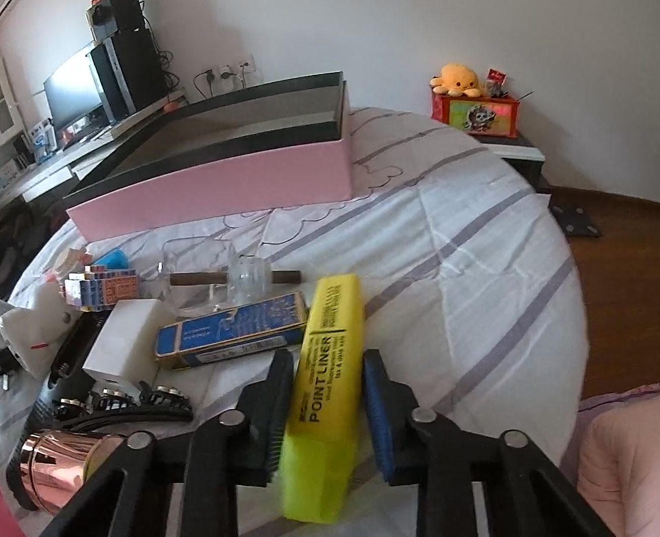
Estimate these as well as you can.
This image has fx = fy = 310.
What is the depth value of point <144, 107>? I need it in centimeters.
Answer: ~97.3 centimeters
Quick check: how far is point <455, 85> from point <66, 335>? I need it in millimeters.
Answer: ~1214 millimeters
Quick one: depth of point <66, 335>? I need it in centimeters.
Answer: ~14.9 centimeters
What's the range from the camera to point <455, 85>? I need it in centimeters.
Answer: ~91.4 centimeters
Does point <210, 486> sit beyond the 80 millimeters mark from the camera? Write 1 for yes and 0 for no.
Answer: 0
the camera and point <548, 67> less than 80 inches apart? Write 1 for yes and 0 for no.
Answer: 1
